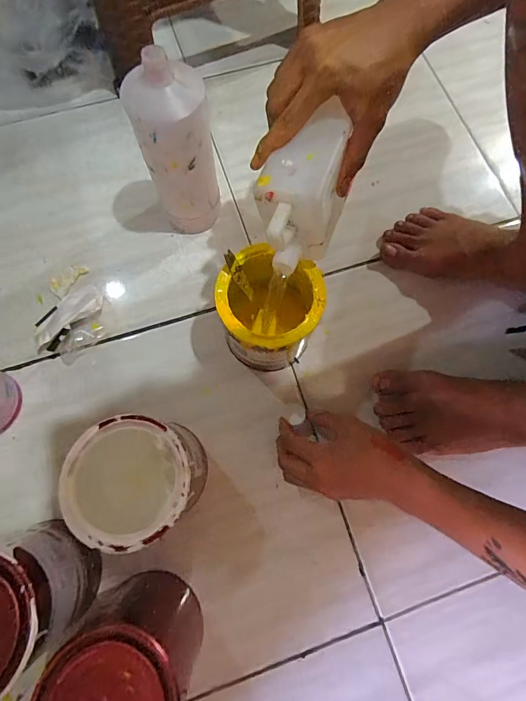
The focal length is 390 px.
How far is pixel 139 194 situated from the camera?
555 millimetres

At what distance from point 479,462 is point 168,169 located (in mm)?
500

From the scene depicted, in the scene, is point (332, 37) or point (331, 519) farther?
point (331, 519)

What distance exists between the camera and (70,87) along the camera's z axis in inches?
23.84

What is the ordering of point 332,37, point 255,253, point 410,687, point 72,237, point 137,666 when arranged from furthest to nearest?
1. point 72,237
2. point 410,687
3. point 255,253
4. point 137,666
5. point 332,37

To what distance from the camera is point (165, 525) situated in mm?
343

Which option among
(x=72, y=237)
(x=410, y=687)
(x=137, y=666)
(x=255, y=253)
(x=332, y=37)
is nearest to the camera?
(x=332, y=37)

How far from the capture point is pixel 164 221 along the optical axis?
0.55 meters

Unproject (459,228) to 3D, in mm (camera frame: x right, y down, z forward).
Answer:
(264, -170, 509)

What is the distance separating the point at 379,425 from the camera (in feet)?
1.55

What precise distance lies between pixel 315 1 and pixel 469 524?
742mm

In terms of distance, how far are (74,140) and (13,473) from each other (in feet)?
1.58

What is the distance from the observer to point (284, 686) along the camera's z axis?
435mm

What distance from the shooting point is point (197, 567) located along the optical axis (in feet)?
1.50

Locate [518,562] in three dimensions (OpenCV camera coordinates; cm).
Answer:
(20.3, 16.4, 32.6)

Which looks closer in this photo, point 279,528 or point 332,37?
point 332,37

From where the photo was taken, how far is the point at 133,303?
517mm

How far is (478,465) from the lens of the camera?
48.0 centimetres

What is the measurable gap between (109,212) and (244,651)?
22.44 inches

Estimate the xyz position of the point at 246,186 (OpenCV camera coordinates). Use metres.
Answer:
(-0.026, -0.255, 0.569)

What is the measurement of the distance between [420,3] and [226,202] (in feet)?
1.10

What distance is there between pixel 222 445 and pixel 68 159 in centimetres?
47.8
